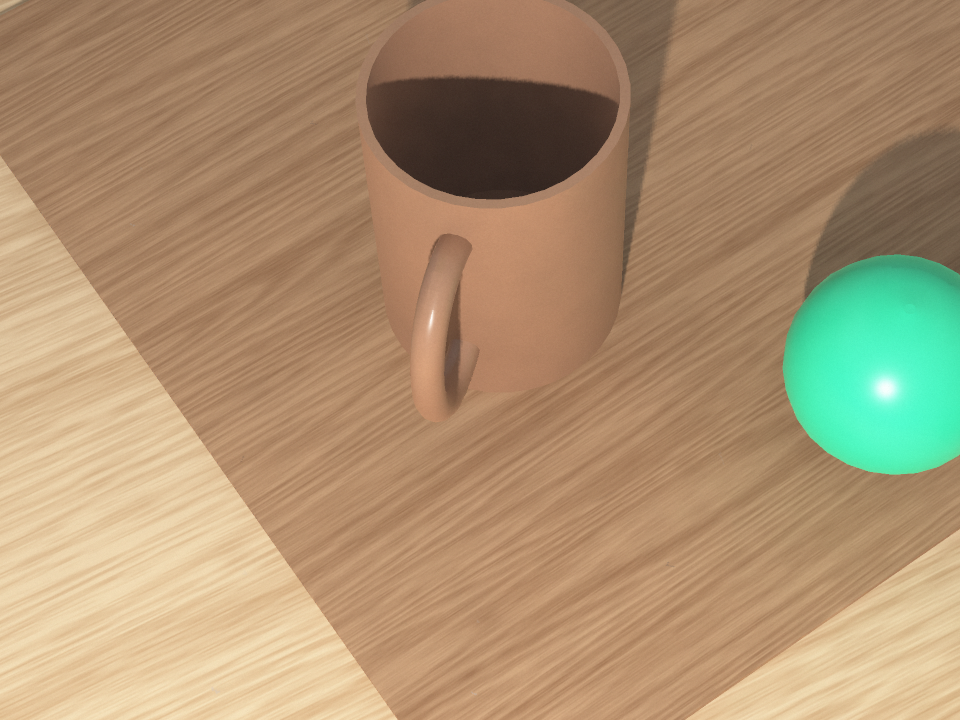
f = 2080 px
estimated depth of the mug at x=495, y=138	676 mm
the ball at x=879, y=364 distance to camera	599 mm
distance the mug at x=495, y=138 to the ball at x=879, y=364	153 mm
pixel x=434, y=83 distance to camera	641 mm
